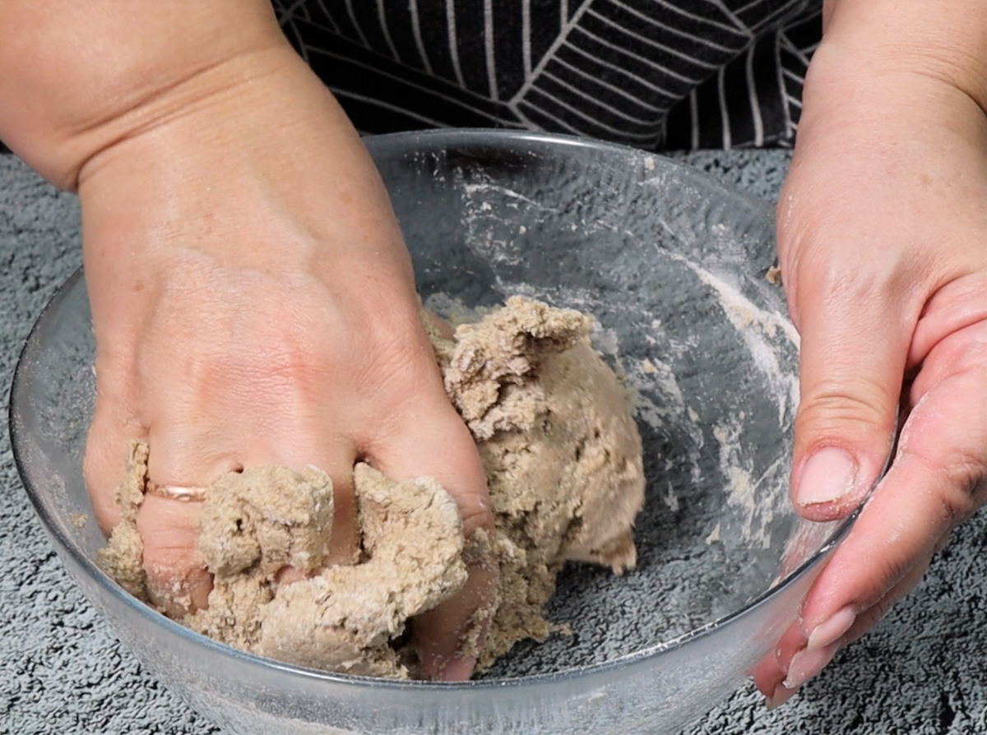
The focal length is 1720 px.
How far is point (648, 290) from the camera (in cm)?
55.7
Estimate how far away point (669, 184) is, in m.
0.54
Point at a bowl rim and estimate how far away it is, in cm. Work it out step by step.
Position in the image: (363, 679)
Opposite edges: (20, 472), (878, 478)
Size in the image = sqrt((878 - 20)^2 + (478 - 472)^2) = 858 px
Actual size: about 20.4 cm
Depth = focal length * actual size / size in the image = 1720 * 20.4 / 858 = 40.9 cm
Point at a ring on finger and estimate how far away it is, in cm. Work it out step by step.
Position in the image: (176, 492)
Opposite edges: (145, 488), (204, 495)
Size in the image = sqrt((204 - 145)^2 + (495 - 488)^2) = 59 px
Actual size: about 1.5 cm
Depth = focal length * actual size / size in the image = 1720 * 1.5 / 59 = 43.7 cm
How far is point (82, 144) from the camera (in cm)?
46.2
